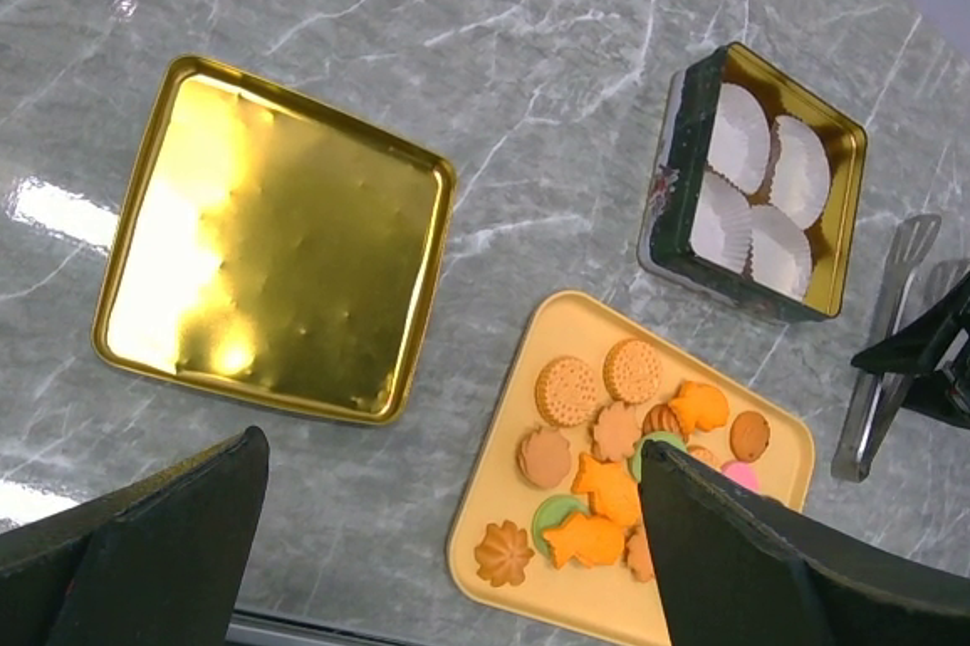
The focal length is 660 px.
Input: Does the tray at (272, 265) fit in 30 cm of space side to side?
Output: Yes.
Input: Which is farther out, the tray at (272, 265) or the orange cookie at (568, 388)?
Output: The orange cookie.
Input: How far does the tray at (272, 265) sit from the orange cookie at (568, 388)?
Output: 20.9 cm.
